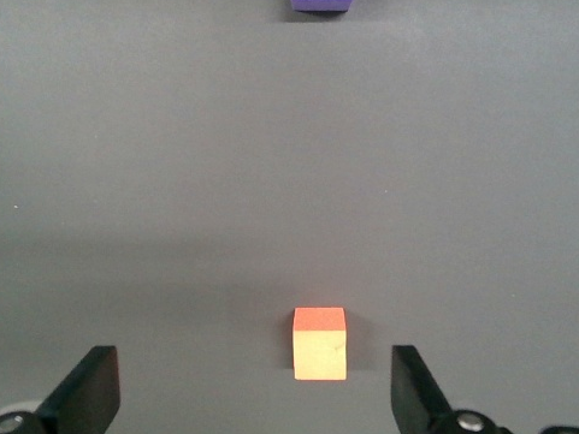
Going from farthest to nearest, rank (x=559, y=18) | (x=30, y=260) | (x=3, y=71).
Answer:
(x=30, y=260), (x=3, y=71), (x=559, y=18)

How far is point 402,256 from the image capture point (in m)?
0.572

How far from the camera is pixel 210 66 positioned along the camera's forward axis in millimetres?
529

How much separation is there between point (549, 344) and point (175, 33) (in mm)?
588

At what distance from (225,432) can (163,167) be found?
0.369 meters

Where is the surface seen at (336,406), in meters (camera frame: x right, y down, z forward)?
(0.061, 0.250, 0.625)

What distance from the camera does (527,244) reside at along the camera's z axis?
560mm

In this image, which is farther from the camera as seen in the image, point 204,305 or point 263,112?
point 204,305

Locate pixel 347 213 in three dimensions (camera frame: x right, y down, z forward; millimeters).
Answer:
(69, -5, 562)

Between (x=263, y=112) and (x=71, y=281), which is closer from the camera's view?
(x=263, y=112)

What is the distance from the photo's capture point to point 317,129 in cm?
54.0

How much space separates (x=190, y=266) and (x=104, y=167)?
16.2 cm

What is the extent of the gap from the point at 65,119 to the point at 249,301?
0.319 meters

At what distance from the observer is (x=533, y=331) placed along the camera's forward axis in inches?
23.05

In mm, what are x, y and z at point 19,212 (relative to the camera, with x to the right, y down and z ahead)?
(-345, -6, 583)

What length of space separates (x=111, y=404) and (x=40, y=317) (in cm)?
54.8

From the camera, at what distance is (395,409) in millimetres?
147

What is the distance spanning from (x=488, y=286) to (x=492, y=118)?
203mm

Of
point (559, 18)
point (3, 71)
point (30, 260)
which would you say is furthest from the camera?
point (30, 260)

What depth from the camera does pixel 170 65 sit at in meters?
0.531

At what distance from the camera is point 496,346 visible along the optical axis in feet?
1.945

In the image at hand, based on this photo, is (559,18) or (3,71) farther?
(3,71)

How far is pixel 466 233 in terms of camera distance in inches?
22.08
